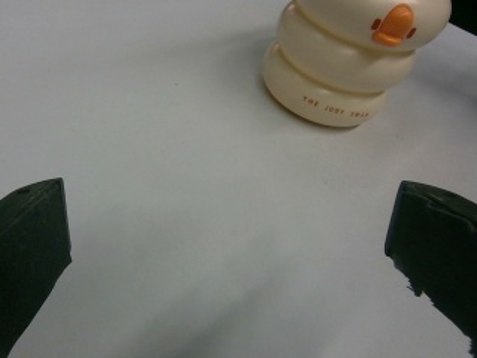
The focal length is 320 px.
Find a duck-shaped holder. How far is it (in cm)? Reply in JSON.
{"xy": [346, 63], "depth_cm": 20.9}
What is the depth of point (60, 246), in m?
0.083
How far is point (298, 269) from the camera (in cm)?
17.1
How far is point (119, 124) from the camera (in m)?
0.214
